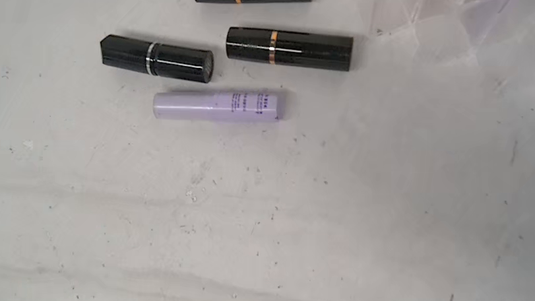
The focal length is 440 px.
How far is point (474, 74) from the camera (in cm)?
26.7
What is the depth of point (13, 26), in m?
0.338
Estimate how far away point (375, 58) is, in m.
0.281
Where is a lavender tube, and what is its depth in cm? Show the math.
Position in the image: (218, 107)
Edge pixels: (153, 106), (280, 106)
Span in pixels = 280 - 153 = 127 px
Real span ≈ 8.2 cm
Distance = focal length * real span / span in pixels = 440 * 8.2 / 127 = 28.4 cm
